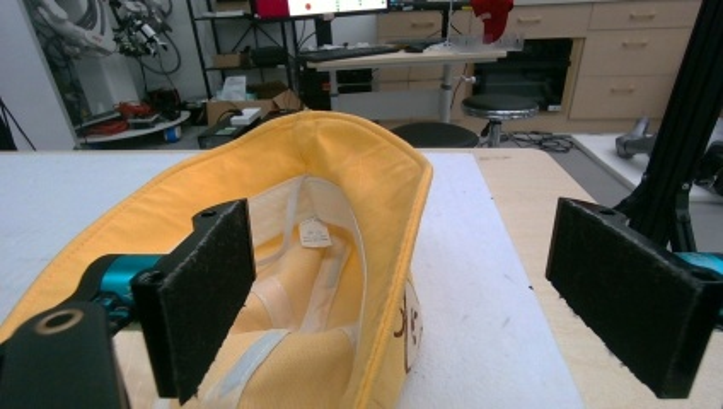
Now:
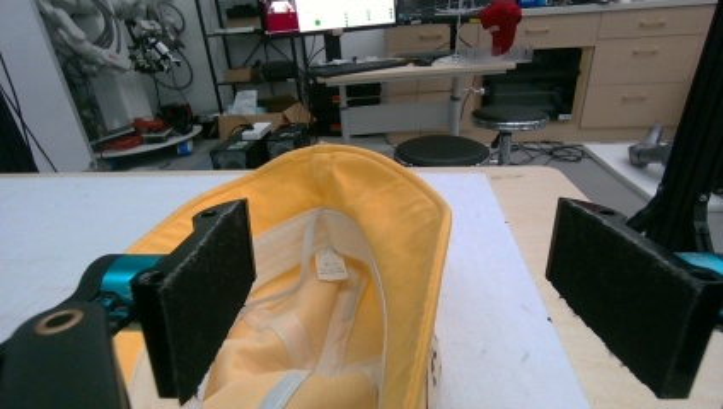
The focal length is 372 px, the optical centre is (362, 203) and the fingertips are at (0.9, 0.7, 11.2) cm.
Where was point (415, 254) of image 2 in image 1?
[395, 210]
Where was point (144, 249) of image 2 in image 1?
[122, 213]
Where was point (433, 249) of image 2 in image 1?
[412, 199]
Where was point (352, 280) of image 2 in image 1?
[335, 248]
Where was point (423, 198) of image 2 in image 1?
[406, 159]
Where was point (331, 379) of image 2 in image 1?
[311, 337]
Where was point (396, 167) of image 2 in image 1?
[380, 131]
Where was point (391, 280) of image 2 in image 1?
[372, 236]
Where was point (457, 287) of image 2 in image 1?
[441, 257]
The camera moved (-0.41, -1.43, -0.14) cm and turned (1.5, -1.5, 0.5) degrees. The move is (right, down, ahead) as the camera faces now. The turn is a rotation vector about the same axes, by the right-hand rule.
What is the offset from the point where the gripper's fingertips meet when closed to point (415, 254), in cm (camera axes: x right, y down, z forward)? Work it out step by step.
Same point in image 1: (395, 210)
Lens distortion: small
Corrected for the turn = (395, 210) rotated by (-1.5, 1.5, -0.5) degrees = (405, 219)
Parallax in y = 219 − 254 = -35 px
Pixels from centre = 219 − 203 = 16 px
Depth = (focal length × move down − pixels from centre × move ahead) ÷ parallax = (372 × (-1.43) − 16 × (-0.14)) ÷ (-35) = (-531.96 − (-2.24)) ÷ (-35) = -529.72 ÷ (-35) = 15.1 cm
Right of the camera = (x − centre x) × depth ÷ focal length = (415 − 362) × 15.1 ÷ 372 = 2.2 cm
Down from the camera = (y − centre y) × depth ÷ focal length = (254 − 203) × 15.1 ÷ 372 = 2.1 cm
From the fingertips = (right, down, depth) − fingertips = (2.2, 2.1, 15.1) − (0.9, 0.7, 11.2) = (1.3, 1.4, 3.9) cm
Would the fingertips close on that exact spot? no
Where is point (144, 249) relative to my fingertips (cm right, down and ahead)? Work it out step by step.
Same point in image 1: (122, 213)
Lens distortion: small
Corrected for the turn = (122, 213) rotated by (-1.5, 1.5, -0.5) degrees = (135, 225)
Parallax in y = 225 − 249 = -24 px
Pixels from centre = 225 − 203 = 22 px
Depth = (focal length × move down − pixels from centre × move ahead) ÷ parallax = (372 × (-1.43) − 22 × (-0.14)) ÷ (-24) = (-531.96 − (-3.08)) ÷ (-24) = -528.88 ÷ (-24) = 22.0 cm
Right of the camera = (x − centre x) × depth ÷ focal length = (144 − 362) × 22.0 ÷ 372 = -12.9 cm
Down from the camera = (y − centre y) × depth ÷ focal length = (249 − 203) × 22.0 ÷ 372 = 2.7 cm
From the fingertips = (right, down, depth) − fingertips = (-12.9, 2.7, 22.0) − (0.9, 0.7, 11.2) = (-13.8, 2.0, 10.8) cm
Would the fingertips close on that exact spot? no
